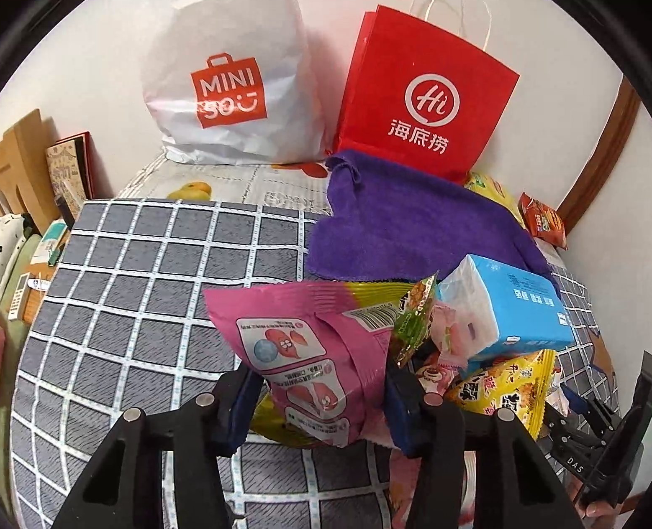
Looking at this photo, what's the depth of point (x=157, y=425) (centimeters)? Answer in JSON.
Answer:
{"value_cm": 5.9}
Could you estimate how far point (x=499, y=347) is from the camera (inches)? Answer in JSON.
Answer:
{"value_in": 6.5}
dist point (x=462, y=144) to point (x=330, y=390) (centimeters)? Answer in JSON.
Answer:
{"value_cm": 40.3}
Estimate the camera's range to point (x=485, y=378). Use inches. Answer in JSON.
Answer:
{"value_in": 5.7}
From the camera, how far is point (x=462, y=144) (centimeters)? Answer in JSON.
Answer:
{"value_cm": 33.2}
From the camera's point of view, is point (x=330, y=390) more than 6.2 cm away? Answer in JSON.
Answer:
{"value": true}
